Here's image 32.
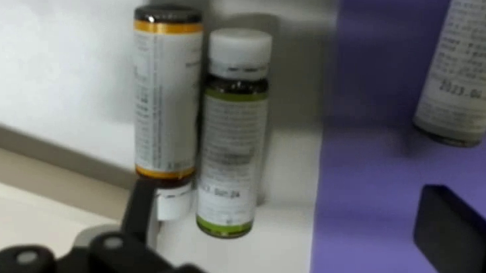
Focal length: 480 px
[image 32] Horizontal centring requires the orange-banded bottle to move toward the right.
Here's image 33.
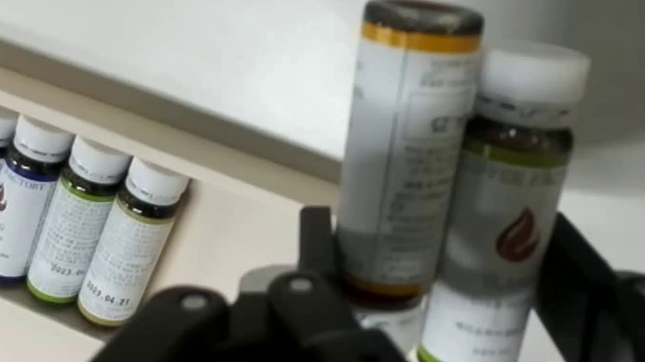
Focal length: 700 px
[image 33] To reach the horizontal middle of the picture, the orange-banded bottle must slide left.
